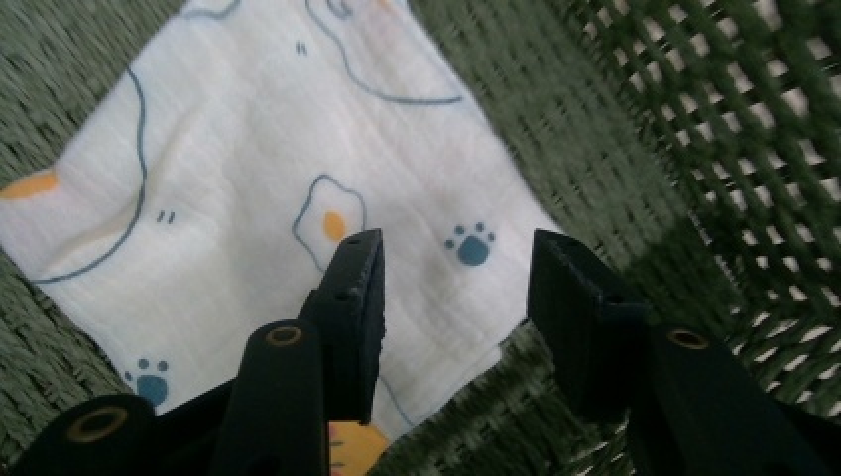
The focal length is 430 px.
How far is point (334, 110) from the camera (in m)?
0.144
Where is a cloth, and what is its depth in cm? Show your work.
Location: (288, 131)
Edges: (138, 58), (454, 392)
Apparent span = sqrt((454 - 138)^2 + (392 - 58)^2) = 460 px
Actual span: about 15.1 cm
Depth = focal length * actual span / apparent span = 430 * 15.1 / 460 = 14.1 cm
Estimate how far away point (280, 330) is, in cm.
7.1
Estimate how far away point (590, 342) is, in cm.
7.3
